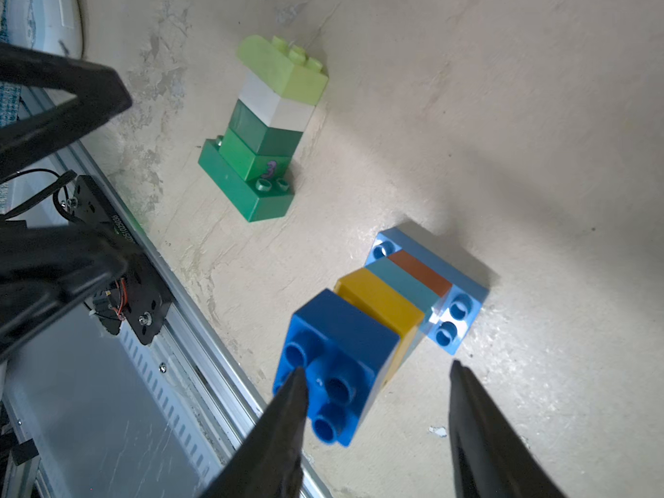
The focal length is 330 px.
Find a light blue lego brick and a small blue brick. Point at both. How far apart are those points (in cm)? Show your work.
Light blue lego brick: at (454, 320), depth ≈ 16.4 cm
Small blue brick: at (337, 342), depth ≈ 9.6 cm
Offset across the image ≈ 5.2 cm
Depth offset = 16.4 − 9.6 = 6.8 cm
Distance = √(offset across the image² + depth offset²) = √(5.2² + 6.8²) = 8.6 cm
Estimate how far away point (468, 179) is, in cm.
17.2
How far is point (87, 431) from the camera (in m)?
0.434
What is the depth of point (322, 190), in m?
0.219
